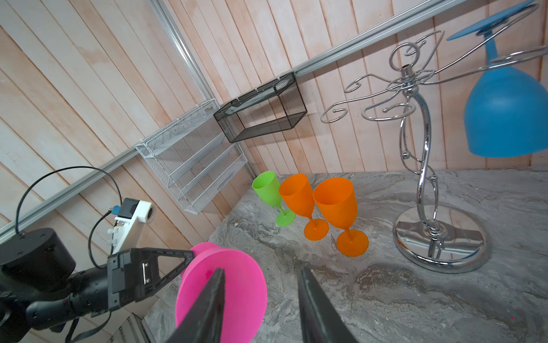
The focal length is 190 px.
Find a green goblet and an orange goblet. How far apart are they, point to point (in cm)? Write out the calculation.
Green goblet: pixel (269, 186), depth ≈ 57.5 cm
Orange goblet: pixel (294, 182), depth ≈ 54.3 cm
Difference across the image ≈ 7.0 cm
Depth difference = 57.5 − 54.3 = 3.2 cm
Distance = √(difference across the image² + depth difference²) = √(7.0² + 3.2²) = 7.7 cm
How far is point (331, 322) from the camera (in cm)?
6.1
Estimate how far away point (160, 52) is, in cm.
77.3
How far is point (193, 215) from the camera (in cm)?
85.3
